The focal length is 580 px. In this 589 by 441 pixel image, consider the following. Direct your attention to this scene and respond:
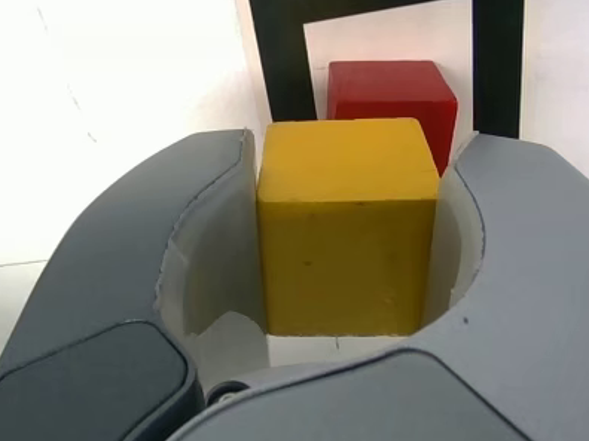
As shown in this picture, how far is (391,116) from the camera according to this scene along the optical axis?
0.629ft

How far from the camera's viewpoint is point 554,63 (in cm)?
22.4

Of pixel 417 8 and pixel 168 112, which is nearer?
pixel 417 8

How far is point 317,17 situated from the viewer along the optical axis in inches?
8.37

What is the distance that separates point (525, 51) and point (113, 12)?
0.510 ft

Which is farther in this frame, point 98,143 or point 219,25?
point 98,143

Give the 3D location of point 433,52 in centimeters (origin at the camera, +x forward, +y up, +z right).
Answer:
(22.1, 6.4, 5.2)

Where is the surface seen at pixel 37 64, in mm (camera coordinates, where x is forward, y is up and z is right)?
(220, 62, -102)

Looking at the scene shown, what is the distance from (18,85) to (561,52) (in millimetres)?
212

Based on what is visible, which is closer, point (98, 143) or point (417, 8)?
point (417, 8)

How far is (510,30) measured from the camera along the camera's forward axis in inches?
8.52

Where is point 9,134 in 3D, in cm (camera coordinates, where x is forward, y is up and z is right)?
(23.8, 3.7, -12.2)

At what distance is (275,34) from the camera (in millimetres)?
216

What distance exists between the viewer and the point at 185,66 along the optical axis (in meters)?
0.222

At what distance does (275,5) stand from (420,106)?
0.218 feet

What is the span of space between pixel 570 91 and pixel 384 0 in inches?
3.24

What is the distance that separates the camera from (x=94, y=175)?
9.81 inches

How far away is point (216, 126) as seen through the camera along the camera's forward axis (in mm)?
237

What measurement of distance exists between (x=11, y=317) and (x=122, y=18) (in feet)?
0.574

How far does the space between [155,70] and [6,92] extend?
0.209ft

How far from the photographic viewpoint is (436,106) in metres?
0.190
